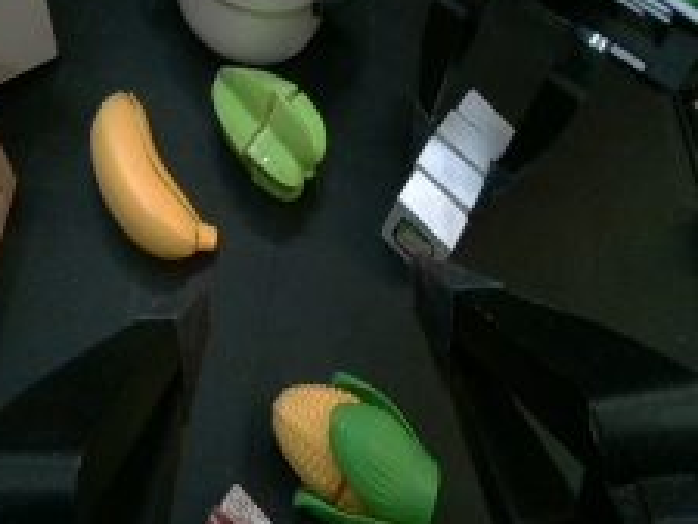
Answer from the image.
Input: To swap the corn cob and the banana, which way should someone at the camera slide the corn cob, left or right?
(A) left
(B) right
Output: A
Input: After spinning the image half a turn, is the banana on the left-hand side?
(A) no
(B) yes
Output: A
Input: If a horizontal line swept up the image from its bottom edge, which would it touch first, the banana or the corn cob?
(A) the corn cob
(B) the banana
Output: A
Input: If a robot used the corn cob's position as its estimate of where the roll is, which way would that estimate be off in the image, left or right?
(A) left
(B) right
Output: A
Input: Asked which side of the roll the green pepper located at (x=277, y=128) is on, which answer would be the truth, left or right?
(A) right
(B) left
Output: B
